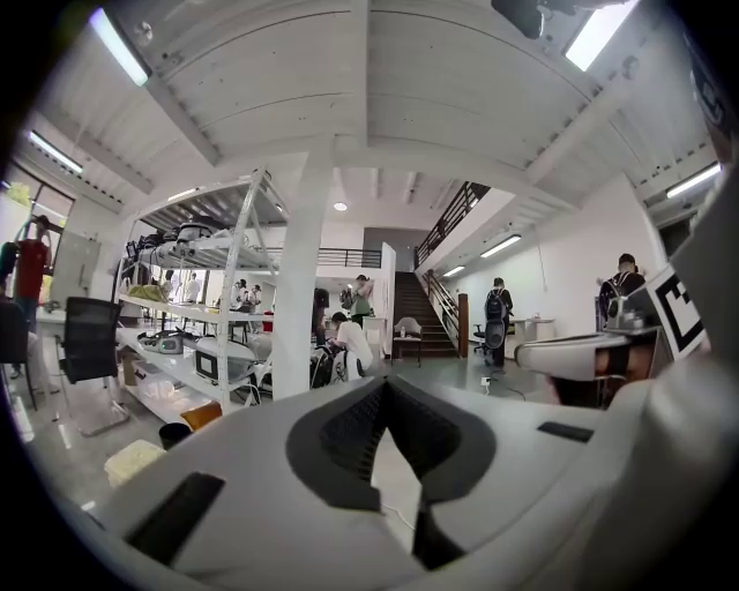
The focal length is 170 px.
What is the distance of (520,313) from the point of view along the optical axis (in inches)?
110.34

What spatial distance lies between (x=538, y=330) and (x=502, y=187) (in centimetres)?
228.0

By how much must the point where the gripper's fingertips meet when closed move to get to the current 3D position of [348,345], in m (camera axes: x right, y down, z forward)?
(-0.345, 0.557, 1.780)

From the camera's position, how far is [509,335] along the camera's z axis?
2.638 metres

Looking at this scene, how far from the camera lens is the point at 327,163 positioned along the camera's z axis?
133.6cm

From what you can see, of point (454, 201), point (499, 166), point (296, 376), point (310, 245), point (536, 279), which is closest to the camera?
point (296, 376)

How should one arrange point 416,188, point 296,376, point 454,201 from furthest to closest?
1. point 416,188
2. point 454,201
3. point 296,376

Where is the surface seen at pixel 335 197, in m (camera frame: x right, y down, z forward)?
(-1.676, -3.662, 6.262)

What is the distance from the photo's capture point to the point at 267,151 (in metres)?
1.308

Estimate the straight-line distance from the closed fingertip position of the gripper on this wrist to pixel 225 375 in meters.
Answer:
1.015

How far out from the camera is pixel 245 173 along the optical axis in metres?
1.461

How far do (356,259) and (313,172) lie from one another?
5.311 meters

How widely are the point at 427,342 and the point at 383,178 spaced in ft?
17.581

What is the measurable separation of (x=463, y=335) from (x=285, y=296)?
302.2cm

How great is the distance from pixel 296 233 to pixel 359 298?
2.139 meters

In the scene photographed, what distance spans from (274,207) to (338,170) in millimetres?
5083

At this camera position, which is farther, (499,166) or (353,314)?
(353,314)

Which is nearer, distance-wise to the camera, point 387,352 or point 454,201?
point 387,352

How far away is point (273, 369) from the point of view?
3.418 feet

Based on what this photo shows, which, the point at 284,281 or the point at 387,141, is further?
the point at 387,141

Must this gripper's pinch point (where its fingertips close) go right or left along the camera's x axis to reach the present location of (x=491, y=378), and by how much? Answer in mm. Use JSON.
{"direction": "right", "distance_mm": 1369}

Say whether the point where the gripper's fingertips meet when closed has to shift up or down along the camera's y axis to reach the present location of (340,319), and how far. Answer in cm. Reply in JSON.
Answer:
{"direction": "down", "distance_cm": 28.7}

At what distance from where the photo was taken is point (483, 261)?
13.113 ft

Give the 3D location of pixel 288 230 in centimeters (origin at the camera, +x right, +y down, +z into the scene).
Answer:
(-68.2, -46.3, 119.7)

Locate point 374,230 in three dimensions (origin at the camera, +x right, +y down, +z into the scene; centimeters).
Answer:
(-14.6, -249.8, 690.2)

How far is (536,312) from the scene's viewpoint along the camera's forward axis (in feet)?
7.971

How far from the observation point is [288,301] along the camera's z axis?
112.3cm
